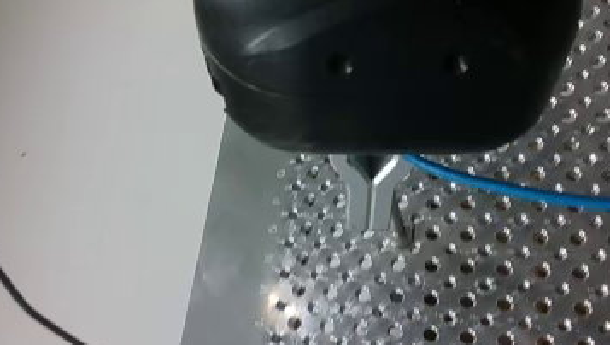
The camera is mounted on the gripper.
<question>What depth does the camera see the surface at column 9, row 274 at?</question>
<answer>37.9 cm</answer>
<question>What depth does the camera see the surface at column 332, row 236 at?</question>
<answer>32.6 cm</answer>
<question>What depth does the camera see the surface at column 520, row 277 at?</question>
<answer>28.7 cm</answer>
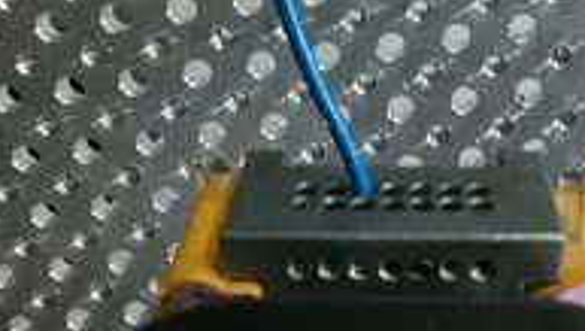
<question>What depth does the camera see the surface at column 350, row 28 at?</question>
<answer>27.2 cm</answer>
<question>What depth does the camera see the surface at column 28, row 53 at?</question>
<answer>28.8 cm</answer>
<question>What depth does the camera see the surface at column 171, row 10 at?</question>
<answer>27.6 cm</answer>
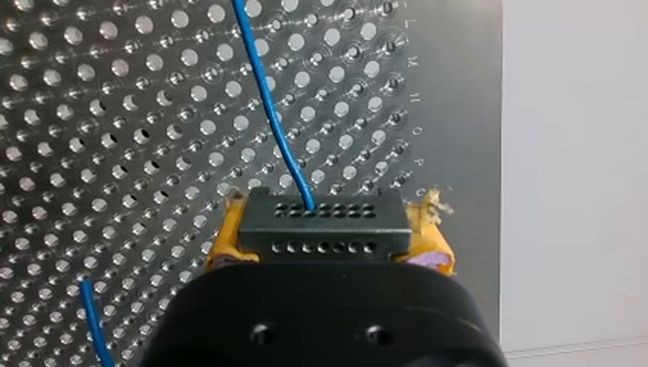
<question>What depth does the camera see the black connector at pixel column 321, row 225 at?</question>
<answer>11.8 cm</answer>
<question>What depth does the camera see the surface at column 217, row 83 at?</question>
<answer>26.2 cm</answer>
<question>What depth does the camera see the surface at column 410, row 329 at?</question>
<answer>7.2 cm</answer>
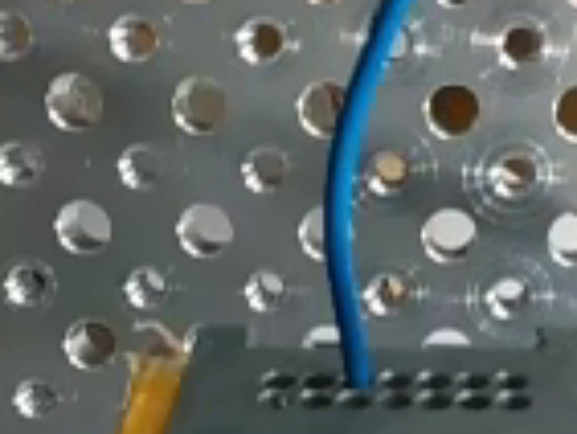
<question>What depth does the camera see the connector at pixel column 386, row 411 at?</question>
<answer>11.3 cm</answer>
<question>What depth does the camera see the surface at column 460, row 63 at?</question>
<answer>19.1 cm</answer>
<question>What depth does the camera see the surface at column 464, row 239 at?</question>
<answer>19.7 cm</answer>
